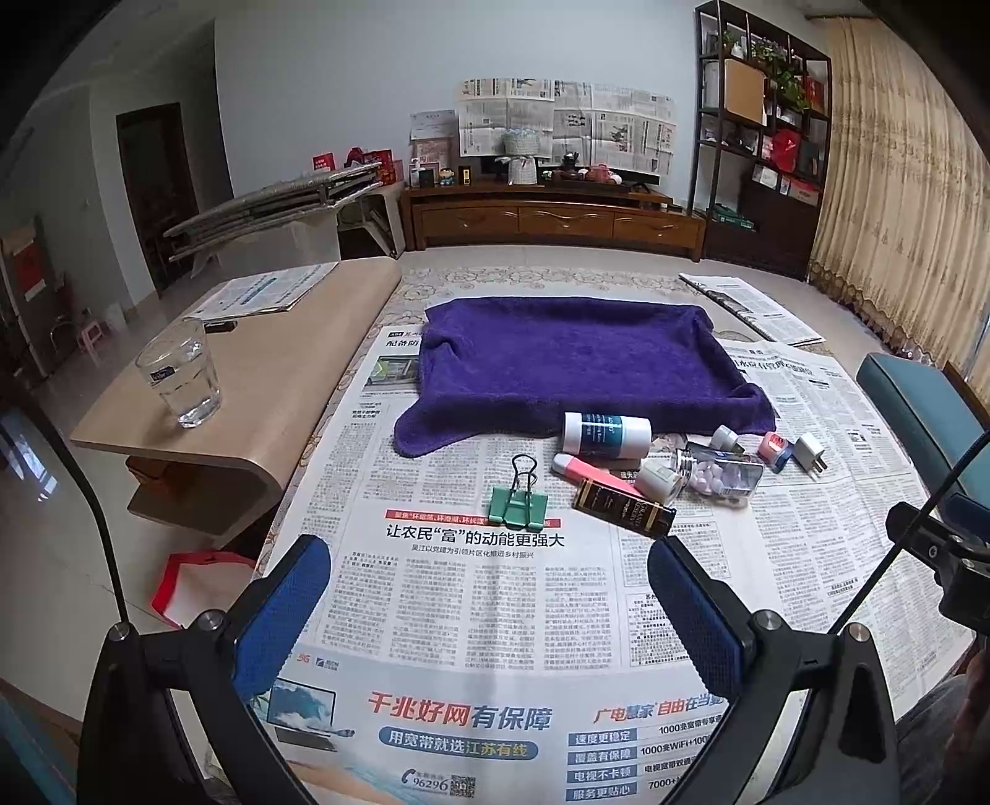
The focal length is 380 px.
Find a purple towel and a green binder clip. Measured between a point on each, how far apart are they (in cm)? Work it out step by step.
Purple towel: at (503, 365), depth ≈ 42.0 cm
Green binder clip: at (513, 507), depth ≈ 28.1 cm
Difference in the image plane ≈ 13.1 cm
Depth difference = 42.0 - 28.1 = 13.9 cm
Total distance = √(difference in the image plane² + depth difference²) = √(13.1² + 13.9²) = 19.1 cm
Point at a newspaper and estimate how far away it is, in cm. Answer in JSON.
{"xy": [462, 652], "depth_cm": 21.0}
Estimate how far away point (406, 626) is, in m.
0.223
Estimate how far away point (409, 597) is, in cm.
23.8
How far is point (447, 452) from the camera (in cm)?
33.5
